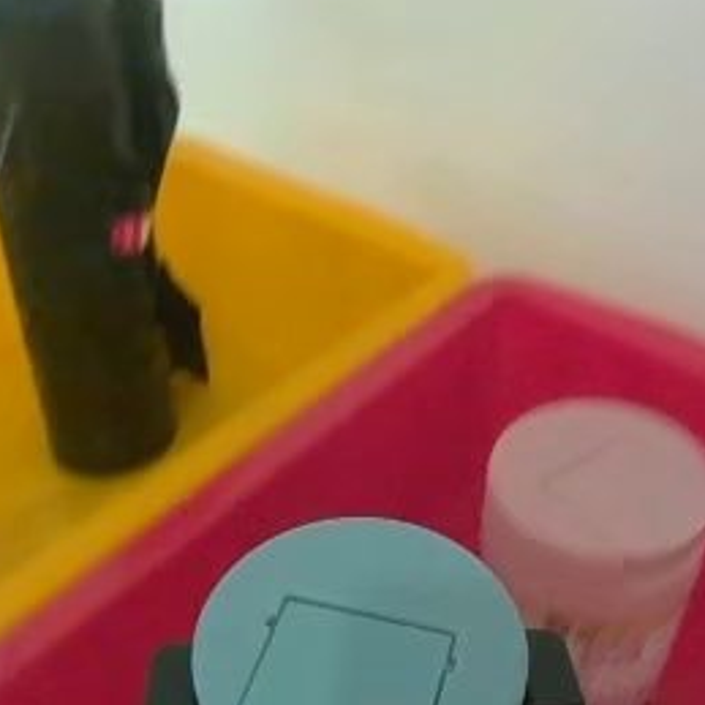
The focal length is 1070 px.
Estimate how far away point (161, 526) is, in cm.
24.3
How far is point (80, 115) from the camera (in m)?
0.264
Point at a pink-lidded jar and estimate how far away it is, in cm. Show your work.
Pixel: (600, 507)
Edge pixels: (483, 533), (691, 585)
Span in the image = √((691 − 483)² + (585 − 533)²) = 214 px
Actual span ≈ 4.5 cm
Distance from the camera = focal length × actual span / span in the image = 1070 × 4.5 / 214 = 22.5 cm
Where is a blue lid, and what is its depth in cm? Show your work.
Pixel: (357, 654)
Edge pixels: (197, 691), (523, 691)
Span in the image = 523 − 197 = 326 px
Actual span ≈ 4.5 cm
Distance from the camera = focal length × actual span / span in the image = 1070 × 4.5 / 326 = 14.8 cm
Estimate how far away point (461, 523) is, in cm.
32.9
